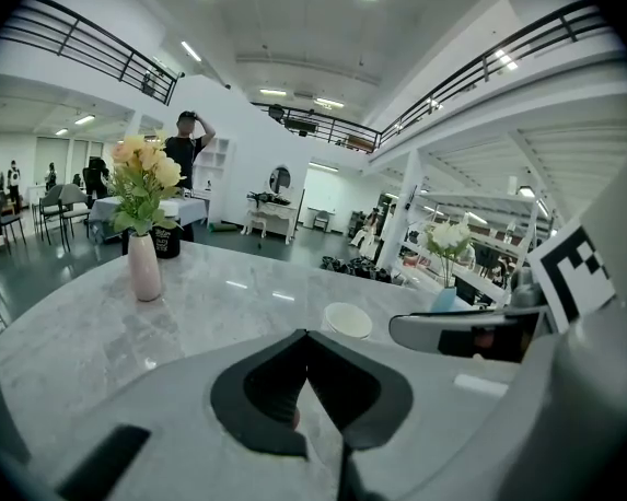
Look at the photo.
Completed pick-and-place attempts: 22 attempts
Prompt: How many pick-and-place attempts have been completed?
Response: A total of 22 attempts have been completed.

Prompt: In the actual world, point (213, 328) is how far from the cup at (348, 319) in centimeters? Round it. Leave out the unit.
Response: 22

Prompt: Which one is deeper in the image, point (292, 186) or point (201, 279)?
Response: point (292, 186)

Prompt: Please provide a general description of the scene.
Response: The view shows a glossy table in a large, bright indoor space with white walls and railed upper levels. Flowers in a vase and a few other items rest on the table, with the dark jaws of a gripper in the foreground. A person in dark clothing stands beyond the table, and chairs and other furniture are visible in the background.

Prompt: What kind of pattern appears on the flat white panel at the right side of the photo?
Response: A black-and-white blocky marker pattern

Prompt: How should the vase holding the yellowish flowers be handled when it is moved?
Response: It should be gripped gently around its body and kept upright so that it does not tip over or spill the flowers.

Prompt: Please report the distance between the lens and the cup at (348, 319). Measure in centimeters. Round it. Leave out the unit.
Response: 22

